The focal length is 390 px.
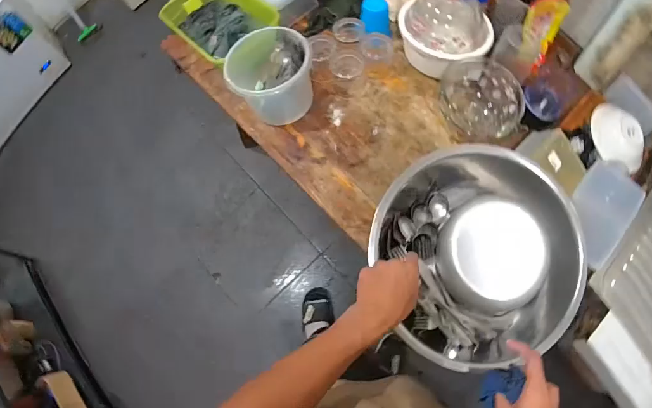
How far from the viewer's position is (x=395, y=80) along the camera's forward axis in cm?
85.8

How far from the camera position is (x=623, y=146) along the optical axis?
2.138 ft

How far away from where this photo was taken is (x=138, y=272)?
5.069ft

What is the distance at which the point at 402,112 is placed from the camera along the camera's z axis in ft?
2.770

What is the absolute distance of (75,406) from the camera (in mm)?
1107

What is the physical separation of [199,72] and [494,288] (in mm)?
849

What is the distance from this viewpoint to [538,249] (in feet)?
1.947

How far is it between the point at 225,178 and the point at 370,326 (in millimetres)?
1316

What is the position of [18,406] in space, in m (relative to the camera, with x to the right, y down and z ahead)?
(-1.096, 0.639, 0.897)

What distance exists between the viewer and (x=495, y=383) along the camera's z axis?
439 mm

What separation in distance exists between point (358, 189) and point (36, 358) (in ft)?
5.085

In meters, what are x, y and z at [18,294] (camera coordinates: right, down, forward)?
(-1.590, 0.388, 1.495)

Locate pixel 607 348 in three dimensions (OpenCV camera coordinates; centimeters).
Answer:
(57.4, 27.3, 59.8)

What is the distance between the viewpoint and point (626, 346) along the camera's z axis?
0.590 metres

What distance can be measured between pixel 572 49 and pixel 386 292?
31.51 inches

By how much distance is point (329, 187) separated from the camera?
810 mm
